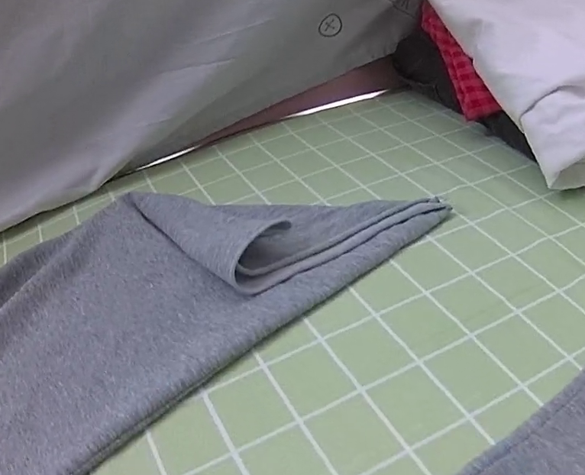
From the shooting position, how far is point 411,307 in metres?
0.349

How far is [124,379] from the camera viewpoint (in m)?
0.331

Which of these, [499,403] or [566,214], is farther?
[566,214]

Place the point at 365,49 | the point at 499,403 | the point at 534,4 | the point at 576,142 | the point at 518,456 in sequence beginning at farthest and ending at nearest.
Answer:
the point at 365,49 → the point at 534,4 → the point at 576,142 → the point at 499,403 → the point at 518,456

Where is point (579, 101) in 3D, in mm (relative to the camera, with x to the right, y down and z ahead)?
(215, -115, 395)

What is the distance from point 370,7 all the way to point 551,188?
1.004ft

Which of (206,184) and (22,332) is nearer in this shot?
(22,332)

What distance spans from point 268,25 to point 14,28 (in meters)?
0.234

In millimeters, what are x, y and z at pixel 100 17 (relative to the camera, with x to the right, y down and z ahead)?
(-169, -198, 455)

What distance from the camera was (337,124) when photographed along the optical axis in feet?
1.944

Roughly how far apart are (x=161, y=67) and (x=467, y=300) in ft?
1.138

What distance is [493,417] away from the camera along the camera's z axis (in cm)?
27.2

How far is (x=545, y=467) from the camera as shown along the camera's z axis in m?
0.238

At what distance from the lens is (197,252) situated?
15.83 inches

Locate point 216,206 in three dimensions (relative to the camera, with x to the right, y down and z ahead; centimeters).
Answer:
(-6.3, -2.7, 47.6)

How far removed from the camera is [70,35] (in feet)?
1.486

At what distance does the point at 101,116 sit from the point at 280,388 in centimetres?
33.3

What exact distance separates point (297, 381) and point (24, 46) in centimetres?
37.1

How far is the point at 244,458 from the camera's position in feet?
0.897

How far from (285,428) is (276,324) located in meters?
0.075

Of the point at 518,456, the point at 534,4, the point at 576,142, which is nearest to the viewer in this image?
the point at 518,456

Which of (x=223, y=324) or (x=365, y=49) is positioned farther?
(x=365, y=49)

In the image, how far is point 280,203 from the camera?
18.65 inches
